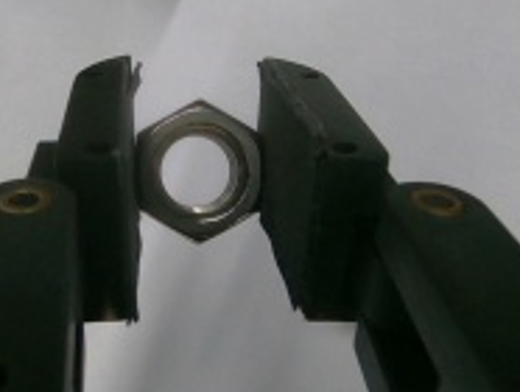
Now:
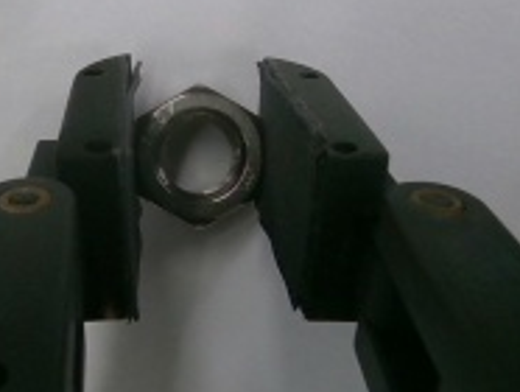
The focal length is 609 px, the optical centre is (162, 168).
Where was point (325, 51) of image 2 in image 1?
hidden
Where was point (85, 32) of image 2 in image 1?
hidden
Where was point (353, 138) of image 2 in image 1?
on the gripper
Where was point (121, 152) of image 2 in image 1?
on the gripper
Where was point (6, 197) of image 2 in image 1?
on the gripper
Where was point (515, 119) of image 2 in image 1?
out of view
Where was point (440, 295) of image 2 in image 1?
on the gripper
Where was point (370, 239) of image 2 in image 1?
on the gripper
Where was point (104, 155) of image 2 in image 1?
on the gripper
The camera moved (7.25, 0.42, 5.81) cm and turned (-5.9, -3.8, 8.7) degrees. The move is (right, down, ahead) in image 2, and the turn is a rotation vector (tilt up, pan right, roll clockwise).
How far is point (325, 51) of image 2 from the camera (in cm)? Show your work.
Match in image 1: hidden, so can't triangulate
Depth ≈ 11.2 cm
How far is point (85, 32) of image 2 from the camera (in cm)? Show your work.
Match in image 1: hidden, so can't triangulate
Depth ≈ 11.2 cm
